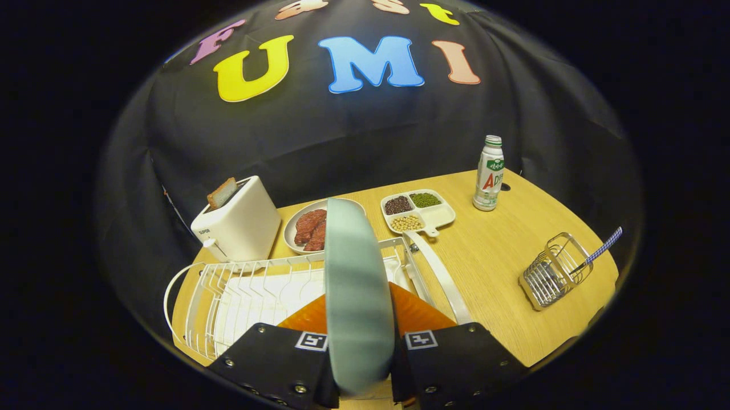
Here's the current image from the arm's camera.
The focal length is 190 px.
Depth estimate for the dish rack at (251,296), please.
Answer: approx. 26.7 centimetres
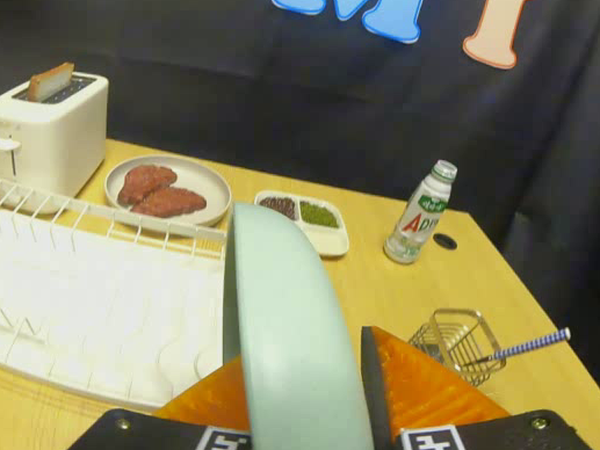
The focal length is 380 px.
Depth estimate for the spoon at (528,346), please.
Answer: approx. 28.1 centimetres
